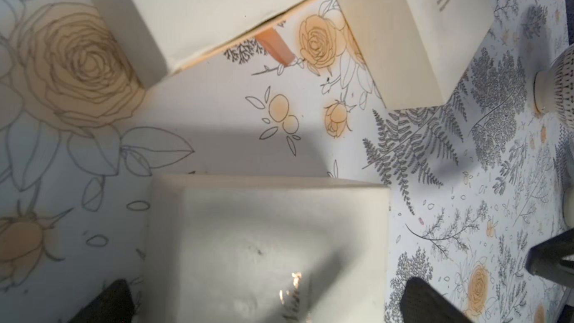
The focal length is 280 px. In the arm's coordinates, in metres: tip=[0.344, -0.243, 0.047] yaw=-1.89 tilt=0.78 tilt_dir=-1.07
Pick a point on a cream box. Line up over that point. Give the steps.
Cream box: at (414, 3)
Spot straight below the gripper: (263, 291)
Offset right in the image ≈ 0.079 m
Offset up in the image ≈ 0.110 m
Image right, in the arm's axes = (cos(yaw), sin(yaw)) = (cos(-1.89), sin(-1.89)) = (-0.314, -0.949)
Image up, in the arm's axes = (-sin(yaw), cos(yaw)) = (0.949, -0.314)
Move = offset right · image right + offset up · image up = 0.079 · (-0.314, -0.949) + 0.110 · (0.949, -0.314) = (0.080, -0.110) m
Target = tip + move = (0.344, -0.243) + (0.080, -0.110) = (0.424, -0.353) m
Distance to move = √(0.080² + (-0.110)²) = 0.136 m
Lined up already (within 0.02 m)? 0.136 ≥ 0.02, so no
